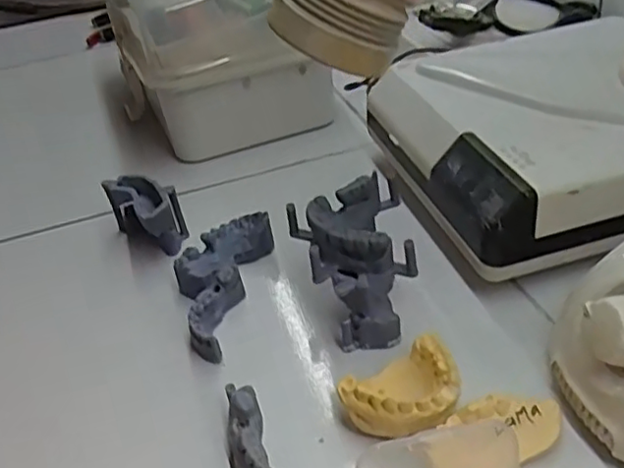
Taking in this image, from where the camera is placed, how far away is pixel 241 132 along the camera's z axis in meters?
0.555

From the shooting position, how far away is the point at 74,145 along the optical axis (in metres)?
0.826

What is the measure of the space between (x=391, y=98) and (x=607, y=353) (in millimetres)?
252

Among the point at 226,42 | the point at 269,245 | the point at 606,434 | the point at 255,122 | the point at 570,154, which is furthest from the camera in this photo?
the point at 255,122

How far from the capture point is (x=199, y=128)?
544 millimetres

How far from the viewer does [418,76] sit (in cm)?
44.6

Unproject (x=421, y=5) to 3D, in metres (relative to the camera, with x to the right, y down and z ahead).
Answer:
(0.087, -0.182, 0.518)

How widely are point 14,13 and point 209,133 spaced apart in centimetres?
40.2

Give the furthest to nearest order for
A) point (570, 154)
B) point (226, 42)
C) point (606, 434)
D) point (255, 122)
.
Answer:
point (255, 122)
point (226, 42)
point (570, 154)
point (606, 434)

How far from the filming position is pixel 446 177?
1.233ft

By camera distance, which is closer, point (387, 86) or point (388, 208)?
point (388, 208)

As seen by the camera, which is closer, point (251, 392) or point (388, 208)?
point (251, 392)

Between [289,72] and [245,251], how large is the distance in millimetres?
168

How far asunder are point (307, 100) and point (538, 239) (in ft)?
0.848

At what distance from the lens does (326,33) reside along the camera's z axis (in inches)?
11.07

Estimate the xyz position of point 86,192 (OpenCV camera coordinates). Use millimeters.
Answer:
(-319, -59, 931)

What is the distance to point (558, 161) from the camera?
1.124ft

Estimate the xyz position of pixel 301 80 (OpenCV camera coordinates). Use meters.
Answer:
(-0.009, -0.121, 0.515)

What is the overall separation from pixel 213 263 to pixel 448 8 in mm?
292

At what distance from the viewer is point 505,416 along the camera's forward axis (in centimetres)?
28.2

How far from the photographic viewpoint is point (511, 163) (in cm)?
34.6

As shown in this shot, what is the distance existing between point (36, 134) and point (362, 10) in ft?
2.198

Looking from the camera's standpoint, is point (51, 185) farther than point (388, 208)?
Yes
